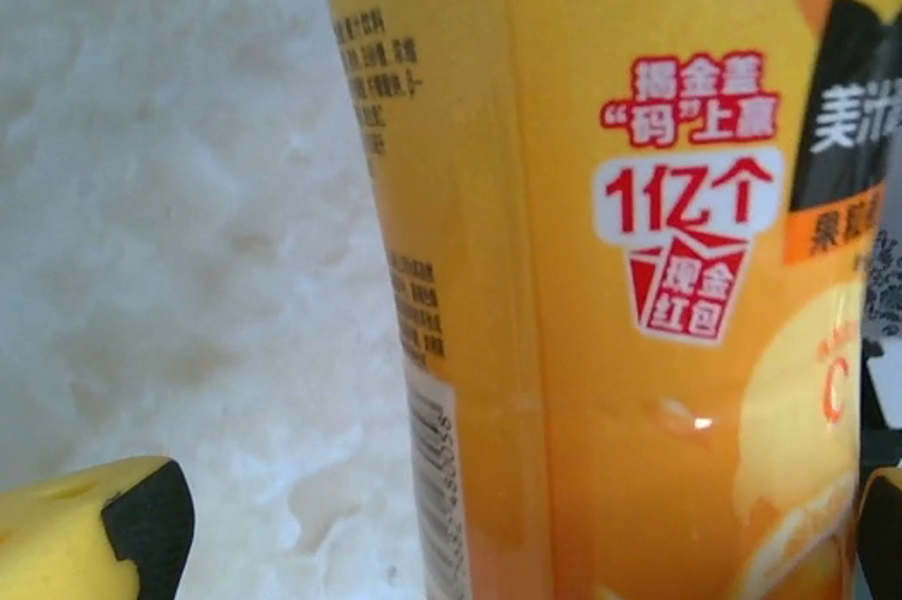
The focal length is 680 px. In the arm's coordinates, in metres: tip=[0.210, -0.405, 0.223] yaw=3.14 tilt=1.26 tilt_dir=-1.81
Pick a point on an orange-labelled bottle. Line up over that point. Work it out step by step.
Orange-labelled bottle: at (633, 261)
Going straight down, the gripper lands at: (524, 496)
Error right in the image ≈ -0.021 m (measured in the arm's xy plane; from this camera angle, the point appears right of the landing spot)
Error up in the image ≈ 0.002 m
Image right, in the arm's axes = (cos(yaw), sin(yaw)) = (cos(3.14), sin(3.14)) = (-1.000, 0.002)
Image up, in the arm's axes = (-sin(yaw), cos(yaw)) = (-0.002, -1.000)
Move = error right × image right + error up × image up = -0.021 × (-1.000, 0.002) + 0.002 × (-0.002, -1.000) = (0.021, -0.002) m
Target = tip + move = (0.210, -0.405) + (0.021, -0.002) = (0.231, -0.407) m
Distance to move = √(0.021² + (-0.002)²) = 0.021 m
Lined up before the move (within 0.02 m)? 0.021 ≥ 0.02, so no
